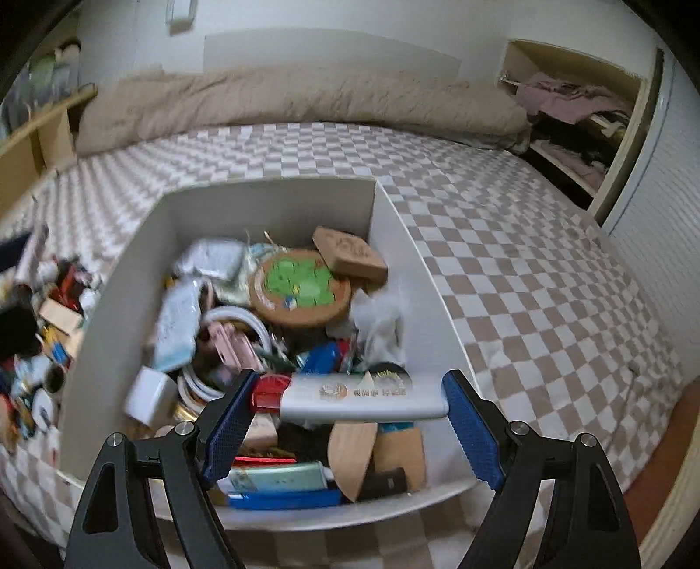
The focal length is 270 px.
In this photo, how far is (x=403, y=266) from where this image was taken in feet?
0.774

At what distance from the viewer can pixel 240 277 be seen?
0.269 m

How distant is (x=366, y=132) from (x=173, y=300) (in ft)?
2.581

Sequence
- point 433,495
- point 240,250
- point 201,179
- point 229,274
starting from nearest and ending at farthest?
point 433,495
point 229,274
point 240,250
point 201,179

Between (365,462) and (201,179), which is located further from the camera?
(201,179)

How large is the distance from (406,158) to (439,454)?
0.681 meters

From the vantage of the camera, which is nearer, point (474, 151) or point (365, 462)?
point (365, 462)

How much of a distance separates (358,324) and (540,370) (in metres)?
0.238

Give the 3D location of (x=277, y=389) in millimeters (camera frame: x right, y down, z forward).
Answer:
(-30, 35, 103)

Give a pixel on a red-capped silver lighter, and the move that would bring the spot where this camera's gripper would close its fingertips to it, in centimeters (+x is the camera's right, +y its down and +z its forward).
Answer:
[350,397], offset (-0.2, 0.1, -2.6)

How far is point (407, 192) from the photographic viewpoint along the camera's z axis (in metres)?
0.504

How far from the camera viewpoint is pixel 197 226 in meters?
0.286

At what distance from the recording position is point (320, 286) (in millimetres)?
251

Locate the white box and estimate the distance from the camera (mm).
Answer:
(393,228), 255 mm

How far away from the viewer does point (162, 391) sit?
0.164 metres

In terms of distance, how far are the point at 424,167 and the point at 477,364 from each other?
0.527 meters

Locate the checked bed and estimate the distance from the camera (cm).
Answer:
[524, 245], 44.8 cm

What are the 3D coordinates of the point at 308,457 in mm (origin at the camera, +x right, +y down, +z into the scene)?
(-32, 113, 173)

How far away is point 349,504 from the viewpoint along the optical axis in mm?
152

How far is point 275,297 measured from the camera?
23.2 centimetres
